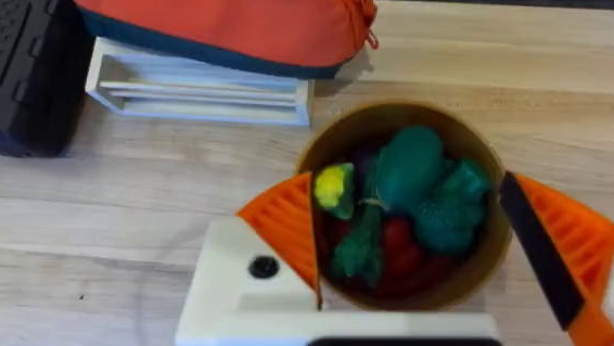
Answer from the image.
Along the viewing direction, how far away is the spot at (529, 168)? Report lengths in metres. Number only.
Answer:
0.343
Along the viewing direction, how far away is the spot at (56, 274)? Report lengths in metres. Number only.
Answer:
0.348
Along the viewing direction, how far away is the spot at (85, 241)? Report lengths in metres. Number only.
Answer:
0.353
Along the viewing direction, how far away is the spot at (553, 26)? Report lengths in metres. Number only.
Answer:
0.373
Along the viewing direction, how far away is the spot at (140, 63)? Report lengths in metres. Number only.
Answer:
0.345
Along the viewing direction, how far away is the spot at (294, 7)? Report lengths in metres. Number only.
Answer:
0.261
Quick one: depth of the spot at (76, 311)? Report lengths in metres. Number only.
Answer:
0.339
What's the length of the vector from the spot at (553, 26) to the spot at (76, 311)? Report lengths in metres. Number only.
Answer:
0.504
